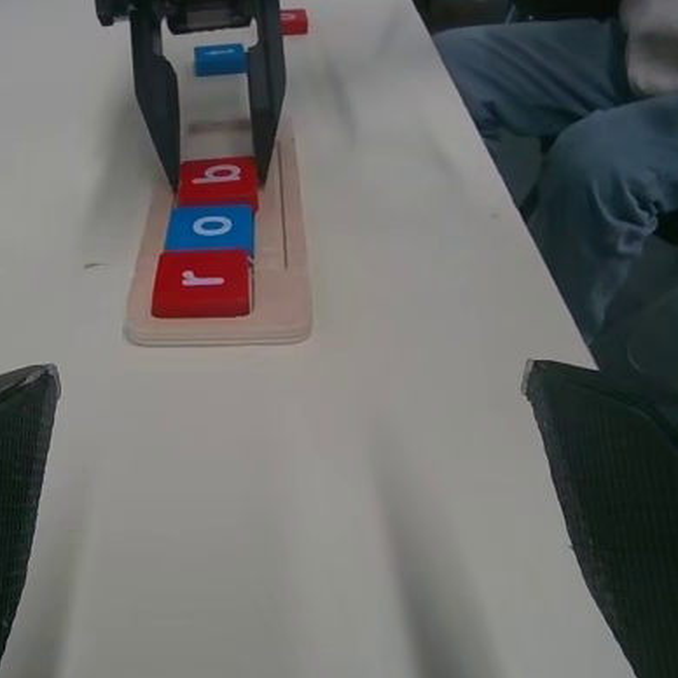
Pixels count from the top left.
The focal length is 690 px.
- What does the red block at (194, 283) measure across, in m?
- It measures about 0.032 m.
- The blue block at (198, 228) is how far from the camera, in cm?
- Maybe 25.9 cm.
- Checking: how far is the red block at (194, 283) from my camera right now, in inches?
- It's roughly 9.1 in from the lens.
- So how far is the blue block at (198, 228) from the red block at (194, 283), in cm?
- About 3.6 cm apart.
